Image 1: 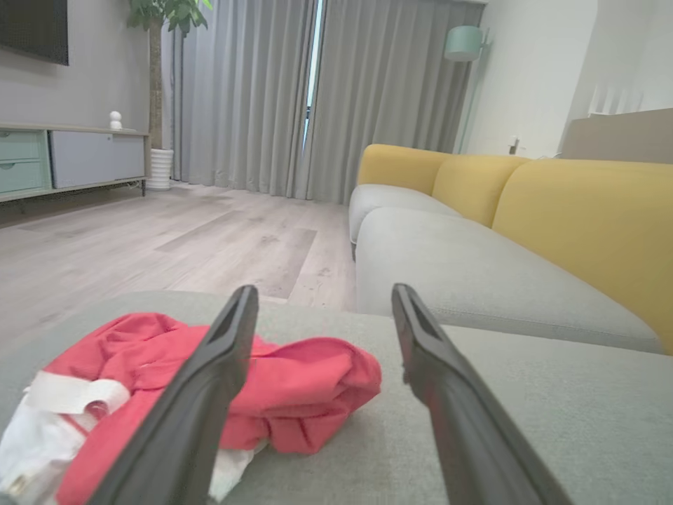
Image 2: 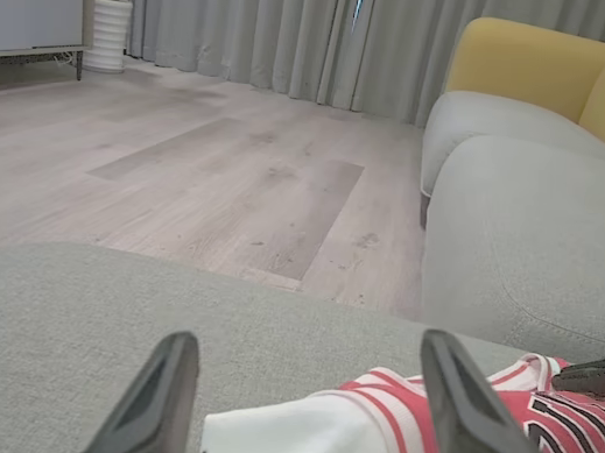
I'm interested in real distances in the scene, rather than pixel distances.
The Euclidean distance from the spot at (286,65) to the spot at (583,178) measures 2.72 metres.
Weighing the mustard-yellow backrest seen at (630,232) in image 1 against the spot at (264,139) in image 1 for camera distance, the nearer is the mustard-yellow backrest seen at (630,232) in image 1.
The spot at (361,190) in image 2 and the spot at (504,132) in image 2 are 0.55 metres apart.
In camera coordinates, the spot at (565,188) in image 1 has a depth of 1.17 metres.
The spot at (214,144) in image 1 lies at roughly 3.56 metres from the camera.
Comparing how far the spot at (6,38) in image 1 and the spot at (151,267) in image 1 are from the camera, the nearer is the spot at (151,267) in image 1.
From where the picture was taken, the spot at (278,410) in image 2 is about 0.22 metres away.
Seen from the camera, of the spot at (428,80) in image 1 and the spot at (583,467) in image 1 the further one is the spot at (428,80) in image 1.
